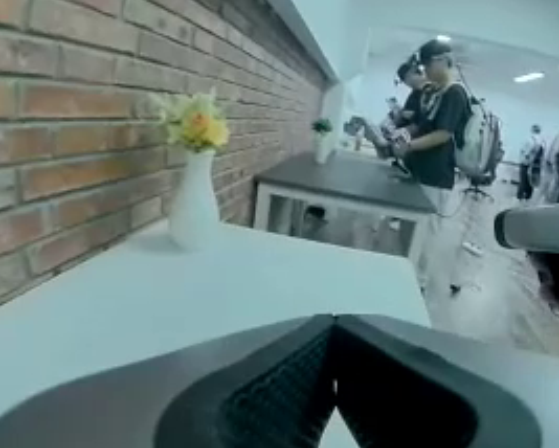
Prompt: For this image, determine the depth of the point at <312, 55>. Use a full sentence.
Response: From the viewpoint of this photo, the point at <312, 55> is 67 inches away.

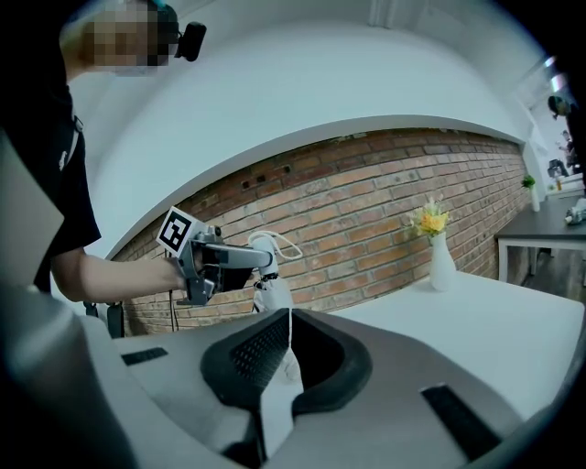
Prompt: For this image, determine the depth of the point at <328, 120>. Use a full sentence.
Response: From the viewpoint of this photo, the point at <328, 120> is 15 inches away.

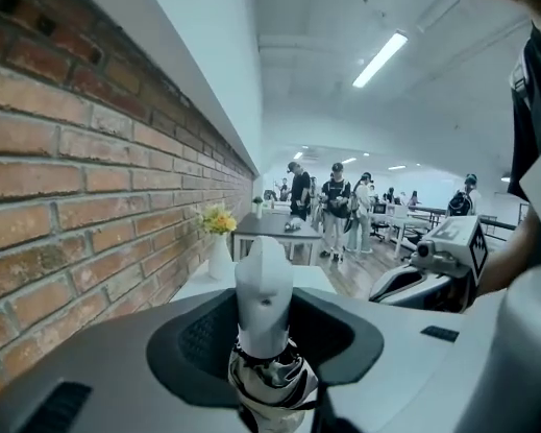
Prompt: For this image, determine the depth of the point at <248, 183>. Use a full sentence.
Response: From the viewpoint of this photo, the point at <248, 183> is 89 inches away.

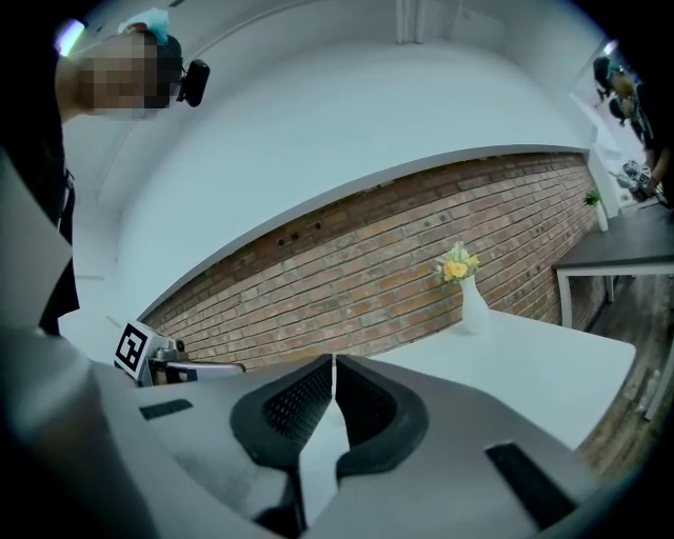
Prompt: For this image, determine the depth of the point at <383, 143>. Use a full sentence.
Response: From the viewpoint of this photo, the point at <383, 143> is 20 inches away.

